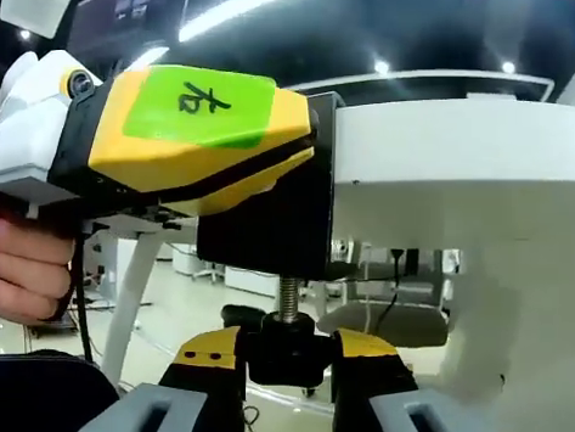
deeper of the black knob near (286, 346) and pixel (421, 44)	pixel (421, 44)
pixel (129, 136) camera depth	0.041 m
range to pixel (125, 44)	0.611 m
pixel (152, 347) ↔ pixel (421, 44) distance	3.658 m
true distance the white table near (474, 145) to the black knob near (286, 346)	0.091 m
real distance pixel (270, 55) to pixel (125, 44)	2.500 m
